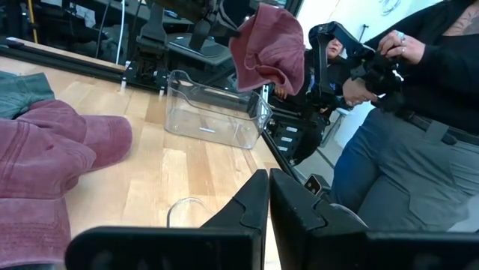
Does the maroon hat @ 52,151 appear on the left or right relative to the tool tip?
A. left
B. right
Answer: A. left
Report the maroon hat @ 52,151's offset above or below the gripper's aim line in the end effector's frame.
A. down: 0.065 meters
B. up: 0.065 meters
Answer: A. down: 0.065 meters
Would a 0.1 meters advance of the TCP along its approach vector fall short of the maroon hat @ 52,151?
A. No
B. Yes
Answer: B. Yes
